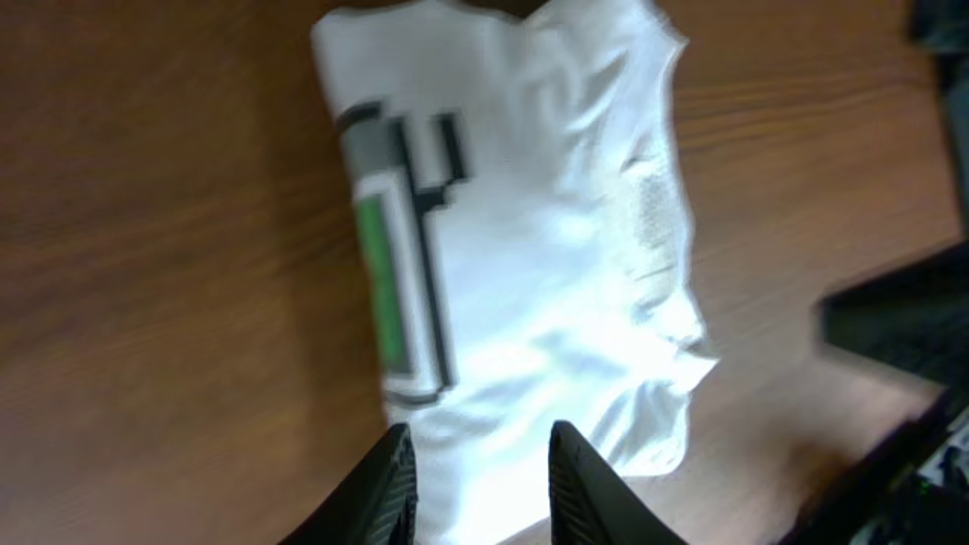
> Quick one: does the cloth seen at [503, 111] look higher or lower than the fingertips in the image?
The cloth seen at [503, 111] is higher in the image.
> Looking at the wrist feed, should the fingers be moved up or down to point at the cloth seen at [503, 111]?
Up, in its own frame.
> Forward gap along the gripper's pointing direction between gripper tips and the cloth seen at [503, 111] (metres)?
About 0.151 meters, forward only.
